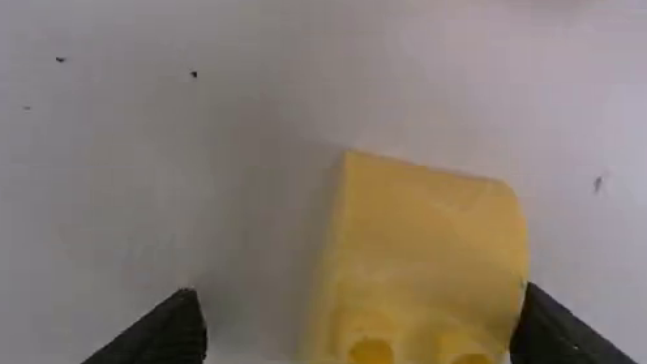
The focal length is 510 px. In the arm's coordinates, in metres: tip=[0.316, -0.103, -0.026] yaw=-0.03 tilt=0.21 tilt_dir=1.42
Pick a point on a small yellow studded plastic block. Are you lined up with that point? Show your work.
Small yellow studded plastic block: pixel (420, 253)
Where the gripper would land: (356, 313)
Offset right in the picture ≈ 0.009 m
Offset up in the picture ≈ 0.020 m
Picture right, in the arm's axes = (cos(yaw), sin(yaw)) = (cos(-0.03), sin(-0.03)) = (1.000, -0.030)
Picture up, in the arm's axes = (-sin(yaw), cos(yaw)) = (0.030, 1.000)
Move = offset right × picture right + offset up × picture up = 0.009 × (1.000, -0.030) + 0.020 × (0.030, 1.000) = (0.010, 0.020) m
New position = tip + move = (0.316, -0.103) + (0.010, 0.020) = (0.326, -0.083) m
Distance to move = √(0.010² + 0.020²) = 0.022 m
Lined up (within 0.02 m)? 0.022 ≥ 0.02, so no
